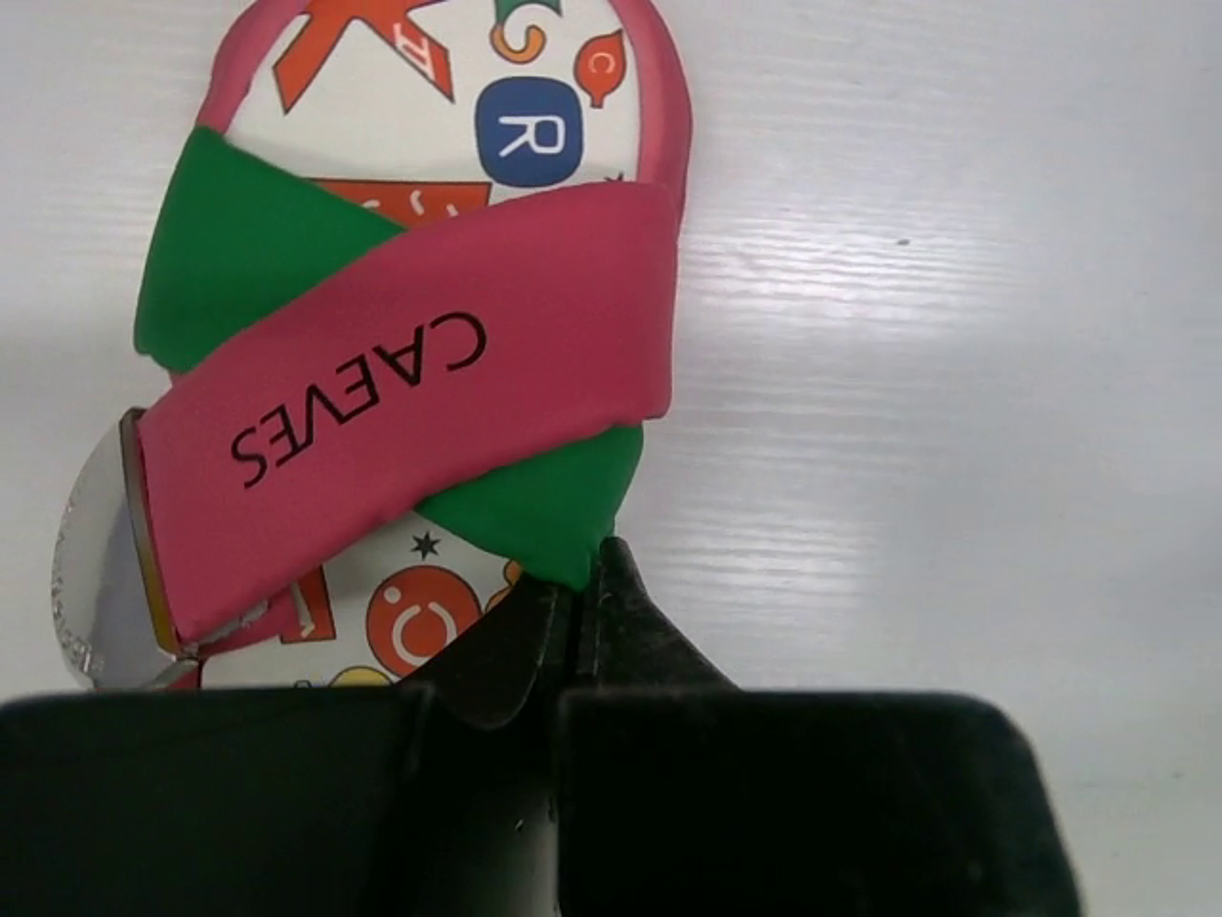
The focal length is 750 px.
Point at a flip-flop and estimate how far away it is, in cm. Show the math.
Pixel: (417, 113)
Opposite edges: (136, 343), (669, 343)
Apparent span = 669 - 136 = 533 px
True span ≈ 9.9 cm
Distance = focal length * true span / apparent span = 750 * 9.9 / 533 = 13.9 cm
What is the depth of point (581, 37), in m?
0.147
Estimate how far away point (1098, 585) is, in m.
0.222
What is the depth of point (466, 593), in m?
0.134
